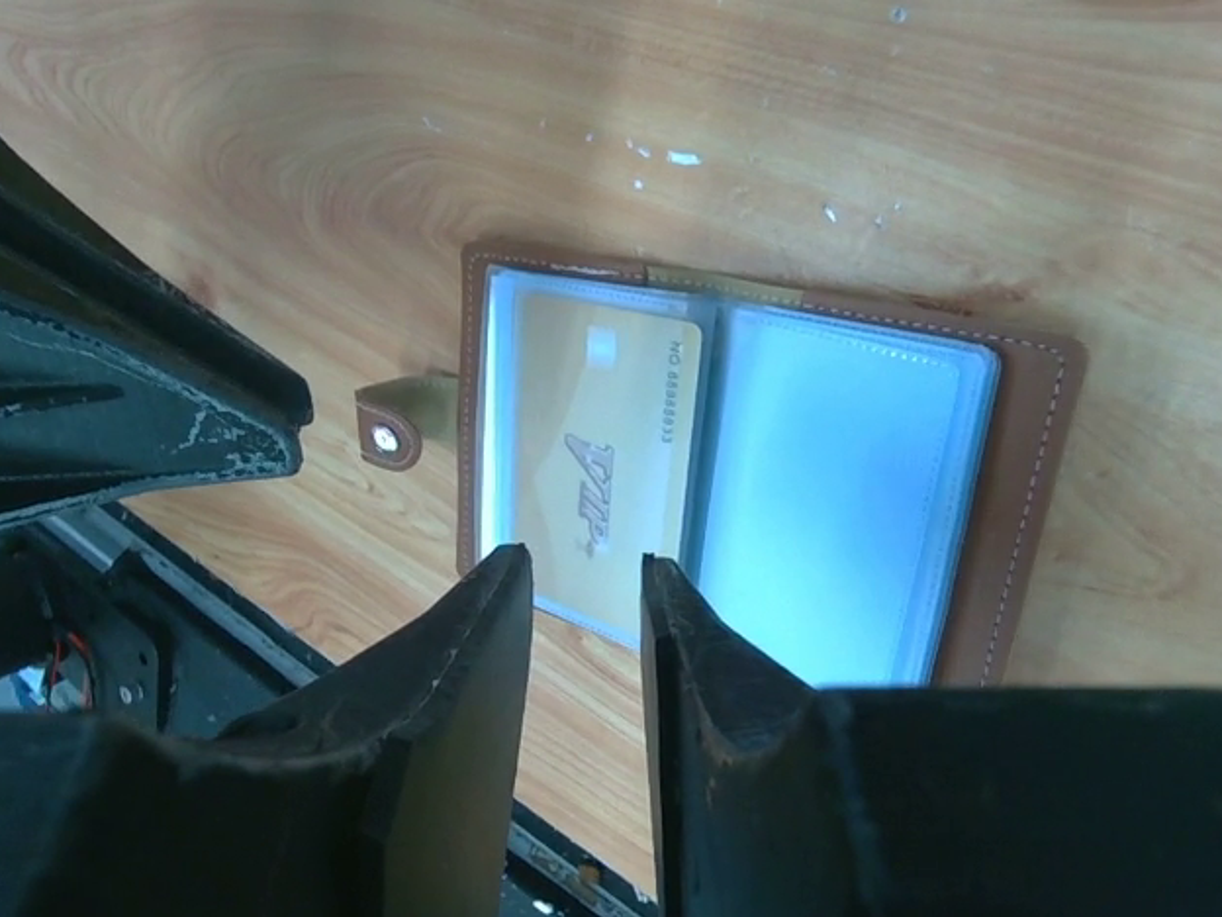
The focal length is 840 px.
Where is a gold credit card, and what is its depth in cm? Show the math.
Pixel: (604, 381)
Endpoints: (580, 617), (611, 305)
Span in pixels = sqrt((611 - 580)^2 + (617 - 305)^2) = 314 px
Physical span: about 8.6 cm
Distance = focal length * physical span / span in pixels = 840 * 8.6 / 314 = 23.0 cm
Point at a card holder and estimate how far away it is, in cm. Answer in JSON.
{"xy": [823, 461], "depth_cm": 18.3}
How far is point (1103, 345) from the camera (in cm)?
16.3
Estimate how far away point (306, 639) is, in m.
0.323
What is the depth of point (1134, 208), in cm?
15.5
